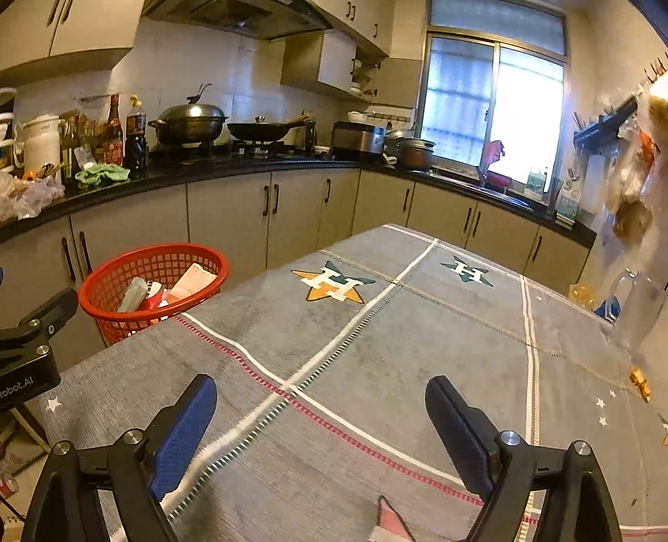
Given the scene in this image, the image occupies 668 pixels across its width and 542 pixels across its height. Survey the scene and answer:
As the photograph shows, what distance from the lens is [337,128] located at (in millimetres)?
1659

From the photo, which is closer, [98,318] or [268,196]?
[98,318]

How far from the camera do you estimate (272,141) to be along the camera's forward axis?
1310mm

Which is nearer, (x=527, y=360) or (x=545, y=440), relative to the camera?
(x=545, y=440)

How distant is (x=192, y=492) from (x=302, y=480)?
0.222 feet

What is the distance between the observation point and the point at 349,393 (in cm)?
20.7

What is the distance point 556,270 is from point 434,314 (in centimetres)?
136.4

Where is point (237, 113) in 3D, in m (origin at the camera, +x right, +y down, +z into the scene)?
(-0.532, -0.917, 1.390)

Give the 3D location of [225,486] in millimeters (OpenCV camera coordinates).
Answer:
(-62, 123, 120)

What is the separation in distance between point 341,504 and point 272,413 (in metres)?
0.080

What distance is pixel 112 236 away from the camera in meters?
0.620

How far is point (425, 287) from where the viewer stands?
390 millimetres

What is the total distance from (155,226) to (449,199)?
4.556 feet

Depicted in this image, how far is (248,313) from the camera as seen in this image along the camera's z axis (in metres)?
0.274

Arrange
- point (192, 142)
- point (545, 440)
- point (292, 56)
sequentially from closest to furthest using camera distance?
point (545, 440), point (192, 142), point (292, 56)

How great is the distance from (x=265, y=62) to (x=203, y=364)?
71.59 inches

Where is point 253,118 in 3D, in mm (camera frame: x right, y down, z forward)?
(-469, -932, 1494)

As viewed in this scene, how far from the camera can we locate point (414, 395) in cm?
21.2

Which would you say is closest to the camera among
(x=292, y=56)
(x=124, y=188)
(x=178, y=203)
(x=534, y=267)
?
(x=124, y=188)

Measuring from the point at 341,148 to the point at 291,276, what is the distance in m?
1.551

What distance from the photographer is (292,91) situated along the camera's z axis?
1.642m

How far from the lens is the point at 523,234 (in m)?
1.256

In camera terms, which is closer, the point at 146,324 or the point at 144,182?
the point at 146,324
